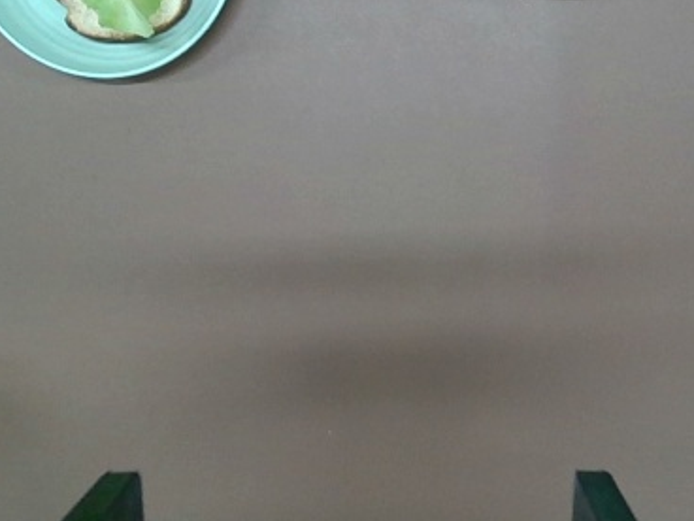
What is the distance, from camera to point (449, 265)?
0.566 metres

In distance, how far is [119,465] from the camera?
24.70 inches

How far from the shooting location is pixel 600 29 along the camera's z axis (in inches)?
20.45

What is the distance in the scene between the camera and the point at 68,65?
0.545 metres

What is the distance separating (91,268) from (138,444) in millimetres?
149

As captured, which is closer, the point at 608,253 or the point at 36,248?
the point at 608,253

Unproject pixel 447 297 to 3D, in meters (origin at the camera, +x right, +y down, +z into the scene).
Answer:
(0.079, 0.028, 0.571)

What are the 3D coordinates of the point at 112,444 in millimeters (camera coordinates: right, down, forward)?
(-191, 149, 624)

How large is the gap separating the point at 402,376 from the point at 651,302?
0.204 metres

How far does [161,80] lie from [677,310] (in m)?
0.437

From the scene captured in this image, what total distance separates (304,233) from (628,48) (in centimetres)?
28.2

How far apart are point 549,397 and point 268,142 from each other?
11.76 inches

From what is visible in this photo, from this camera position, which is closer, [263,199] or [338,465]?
[263,199]

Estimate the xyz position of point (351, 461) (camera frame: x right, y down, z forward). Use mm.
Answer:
(5, 163, 608)

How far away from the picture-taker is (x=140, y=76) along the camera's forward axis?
55.9 centimetres

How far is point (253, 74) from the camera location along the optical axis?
1.805 feet

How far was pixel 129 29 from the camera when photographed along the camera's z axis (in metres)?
0.514

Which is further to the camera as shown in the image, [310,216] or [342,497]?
[342,497]

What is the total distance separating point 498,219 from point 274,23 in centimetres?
22.5

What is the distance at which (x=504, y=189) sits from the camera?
550mm

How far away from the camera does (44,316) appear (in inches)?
23.85
